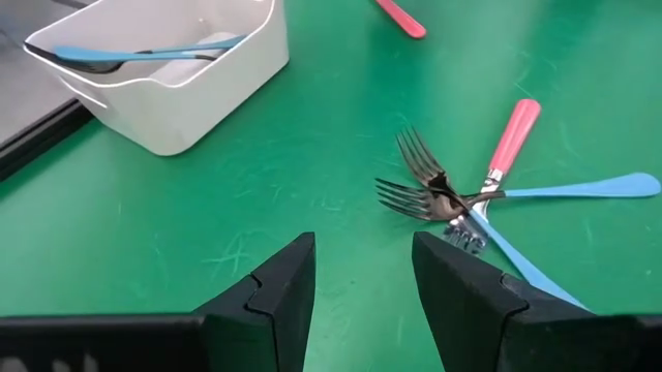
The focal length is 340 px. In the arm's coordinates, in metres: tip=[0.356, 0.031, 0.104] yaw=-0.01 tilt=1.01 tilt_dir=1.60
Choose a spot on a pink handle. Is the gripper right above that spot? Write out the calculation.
Pink handle: pixel (528, 109)
Going straight down, the gripper lands at: (363, 335)
Error right in the image ~ 0.147 m
Error up in the image ~ 0.174 m
Image right, in the arm's axes = (cos(yaw), sin(yaw)) = (cos(-0.01), sin(-0.01)) = (1.000, -0.010)
Image up, in the arm's axes = (-sin(yaw), cos(yaw)) = (0.010, 1.000)
Move = error right * image right + error up * image up = 0.147 * (1.000, -0.010) + 0.174 * (0.010, 1.000) = (0.149, 0.173) m
New position = tip + move = (0.356, 0.031) + (0.149, 0.173) = (0.505, 0.204) m
Distance to move = sqrt(0.149**2 + 0.173**2) = 0.228 m
Lined up (within 0.02 m)? 0.228 >= 0.02, so no
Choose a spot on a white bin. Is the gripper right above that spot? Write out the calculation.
White bin: pixel (161, 114)
Going straight down, the gripper lands at: (363, 335)
Error right in the image ~ -0.149 m
Error up in the image ~ 0.152 m
Image right, in the arm's axes = (cos(yaw), sin(yaw)) = (cos(-0.01), sin(-0.01)) = (1.000, -0.010)
Image up, in the arm's axes = (-sin(yaw), cos(yaw)) = (0.010, 1.000)
Move = error right * image right + error up * image up = -0.149 * (1.000, -0.010) + 0.152 * (0.010, 1.000) = (-0.147, 0.153) m
New position = tip + move = (0.356, 0.031) + (-0.147, 0.153) = (0.209, 0.184) m
Distance to move = sqrt((-0.147)**2 + 0.153**2) = 0.212 m
Lined up (within 0.02 m)? 0.212 >= 0.02, so no
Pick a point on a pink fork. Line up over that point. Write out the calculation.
Pink fork: pixel (465, 236)
Going straight down, the gripper lands at: (363, 335)
Error right in the image ~ 0.070 m
Error up in the image ~ 0.061 m
Image right, in the arm's axes = (cos(yaw), sin(yaw)) = (cos(-0.01), sin(-0.01)) = (1.000, -0.010)
Image up, in the arm's axes = (-sin(yaw), cos(yaw)) = (0.010, 1.000)
Move = error right * image right + error up * image up = 0.070 * (1.000, -0.010) + 0.061 * (0.010, 1.000) = (0.071, 0.060) m
New position = tip + move = (0.356, 0.031) + (0.071, 0.060) = (0.427, 0.091) m
Distance to move = sqrt(0.071**2 + 0.060**2) = 0.093 m
Lined up before moving (within 0.02 m)? 0.093 >= 0.02, so no
